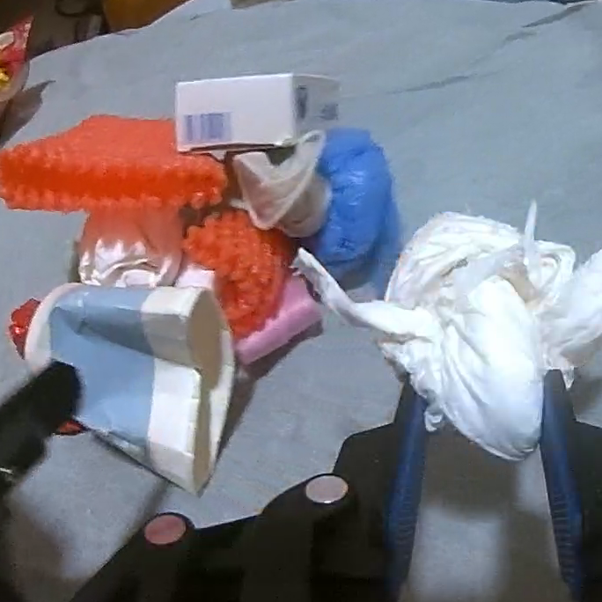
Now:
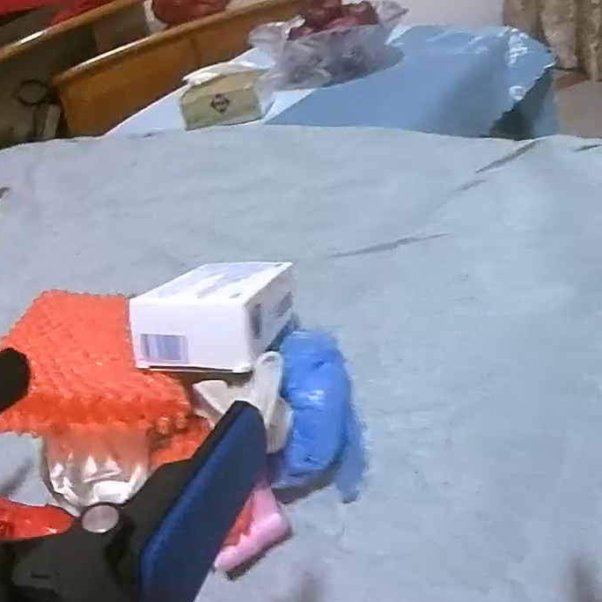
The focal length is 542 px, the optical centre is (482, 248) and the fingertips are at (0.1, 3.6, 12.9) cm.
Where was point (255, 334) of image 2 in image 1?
[300, 115]
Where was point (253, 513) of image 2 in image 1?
[282, 299]
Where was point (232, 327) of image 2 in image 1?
[277, 97]
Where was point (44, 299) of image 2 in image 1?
[91, 120]
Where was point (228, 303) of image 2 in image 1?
[273, 79]
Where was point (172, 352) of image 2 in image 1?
[215, 130]
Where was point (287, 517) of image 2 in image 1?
[321, 311]
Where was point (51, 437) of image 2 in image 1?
[85, 226]
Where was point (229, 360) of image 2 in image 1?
[271, 133]
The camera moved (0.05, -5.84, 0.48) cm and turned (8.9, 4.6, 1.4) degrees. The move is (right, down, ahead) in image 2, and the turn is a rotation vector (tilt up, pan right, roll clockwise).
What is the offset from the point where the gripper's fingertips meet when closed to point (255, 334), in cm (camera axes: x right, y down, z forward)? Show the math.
Same point in image 1: (300, 115)
Lens distortion: too large to triangulate
Depth ~ 21.0 cm
Right of the camera ~ -9.5 cm
Down from the camera ~ 3.6 cm
From the fingertips = (right, down, depth) - fingertips = (-9.5, 3.6, 21.0) - (0.1, 3.6, 12.9) = (-9.6, 0.0, 8.1) cm
If I closed now, would that point be between the fingertips? no
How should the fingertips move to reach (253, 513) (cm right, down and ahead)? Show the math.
Same point in image 1: (282, 299)
Lens distortion: too large to triangulate
Depth ~ 19.6 cm
Right of the camera ~ -9.8 cm
Down from the camera ~ 11.3 cm
From the fingertips = (right, down, depth) - fingertips = (-9.8, 11.3, 19.6) - (0.1, 3.6, 12.9) = (-9.9, 7.7, 6.7) cm
If I closed now, would that point be between the fingertips? no
